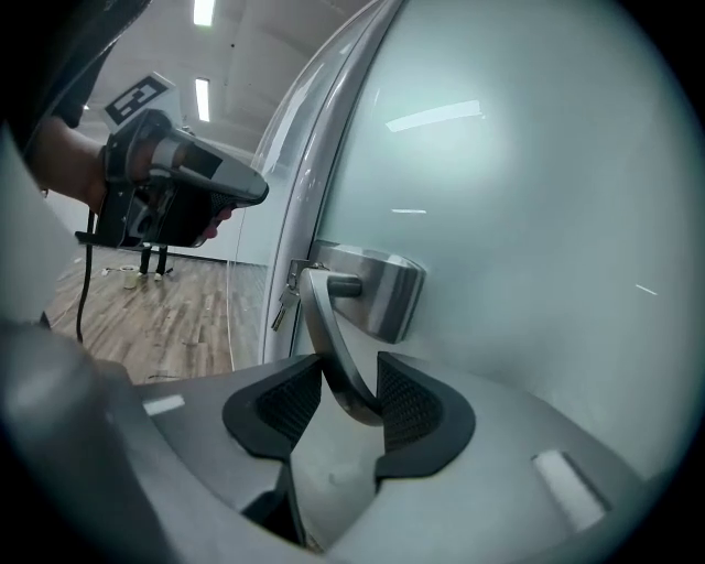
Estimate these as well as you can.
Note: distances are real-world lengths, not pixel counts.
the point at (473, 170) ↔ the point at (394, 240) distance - 7.6 centimetres
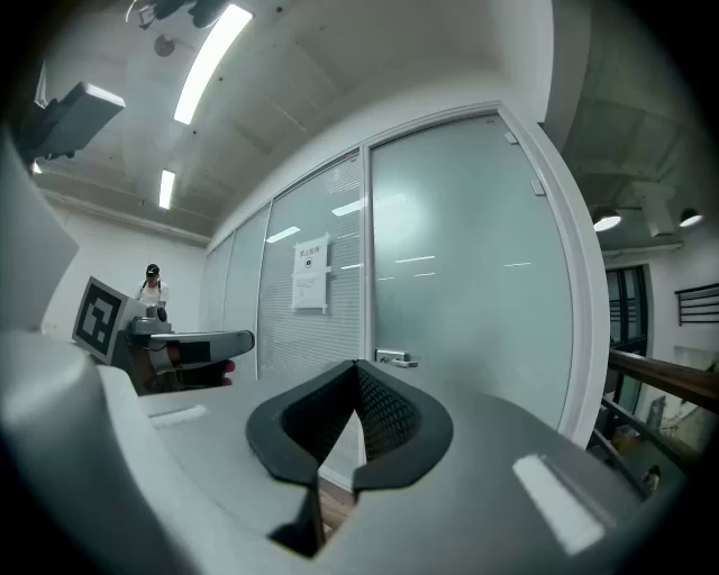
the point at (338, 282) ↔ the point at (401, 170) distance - 70.6 centimetres
